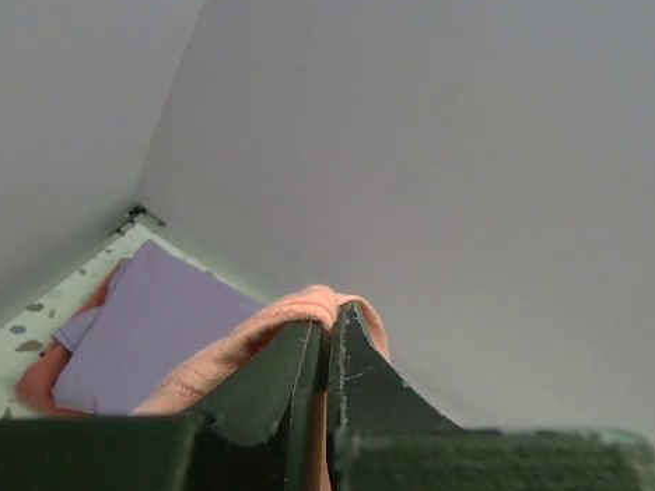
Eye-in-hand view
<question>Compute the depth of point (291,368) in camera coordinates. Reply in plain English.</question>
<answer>The depth is 0.096 m.</answer>
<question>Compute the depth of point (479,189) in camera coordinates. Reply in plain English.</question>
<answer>0.643 m, roughly.</answer>
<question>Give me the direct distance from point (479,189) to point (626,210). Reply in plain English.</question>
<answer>I get 0.165 m.</answer>
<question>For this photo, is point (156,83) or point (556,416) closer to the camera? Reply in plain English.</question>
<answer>That would be point (156,83).</answer>
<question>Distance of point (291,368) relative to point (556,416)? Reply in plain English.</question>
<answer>Roughly 0.796 m.</answer>
